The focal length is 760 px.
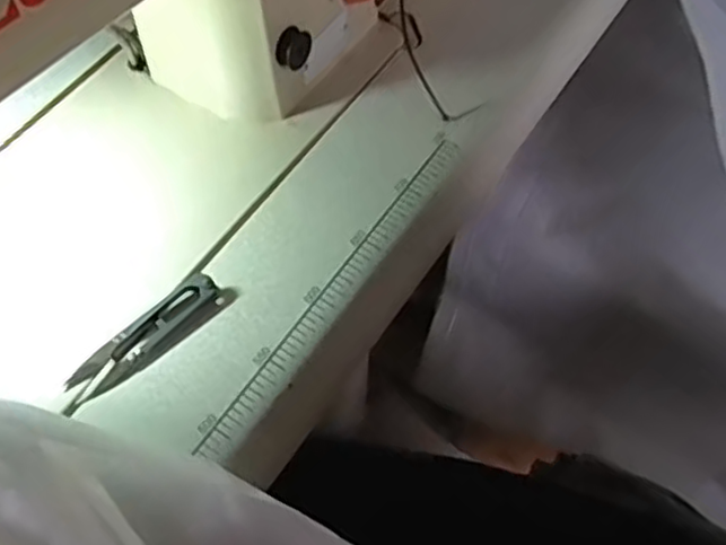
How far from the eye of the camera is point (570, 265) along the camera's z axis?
0.71 m

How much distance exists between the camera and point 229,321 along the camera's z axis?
45.1 centimetres

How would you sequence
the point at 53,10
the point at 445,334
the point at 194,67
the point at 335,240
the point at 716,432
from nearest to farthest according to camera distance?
1. the point at 53,10
2. the point at 335,240
3. the point at 194,67
4. the point at 716,432
5. the point at 445,334

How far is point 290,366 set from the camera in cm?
43.4

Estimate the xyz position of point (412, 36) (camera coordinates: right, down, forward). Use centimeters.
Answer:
(3.7, -17.6, 59.6)

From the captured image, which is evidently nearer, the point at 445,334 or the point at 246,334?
the point at 246,334

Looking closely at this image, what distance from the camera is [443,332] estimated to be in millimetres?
789

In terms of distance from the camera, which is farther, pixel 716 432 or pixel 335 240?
pixel 716 432

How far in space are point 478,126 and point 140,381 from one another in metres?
0.28

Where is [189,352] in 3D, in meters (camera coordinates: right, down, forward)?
(-0.102, 0.047, 0.440)

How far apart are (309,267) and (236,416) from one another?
0.357ft

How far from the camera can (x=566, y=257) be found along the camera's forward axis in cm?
71.8

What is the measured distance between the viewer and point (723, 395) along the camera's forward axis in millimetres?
661

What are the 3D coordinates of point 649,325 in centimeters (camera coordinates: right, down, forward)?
(25.4, 4.9, 68.1)

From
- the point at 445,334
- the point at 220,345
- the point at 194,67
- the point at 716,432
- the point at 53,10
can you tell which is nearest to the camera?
the point at 53,10

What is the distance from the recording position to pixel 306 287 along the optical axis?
464 mm

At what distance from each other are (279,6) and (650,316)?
0.41 m

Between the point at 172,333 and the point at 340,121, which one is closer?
the point at 172,333

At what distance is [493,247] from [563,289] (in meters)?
0.08

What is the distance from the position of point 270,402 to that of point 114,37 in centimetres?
29.7

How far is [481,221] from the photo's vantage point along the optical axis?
76.7 cm

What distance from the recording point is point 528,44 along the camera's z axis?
642 millimetres

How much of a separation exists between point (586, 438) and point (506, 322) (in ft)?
0.44
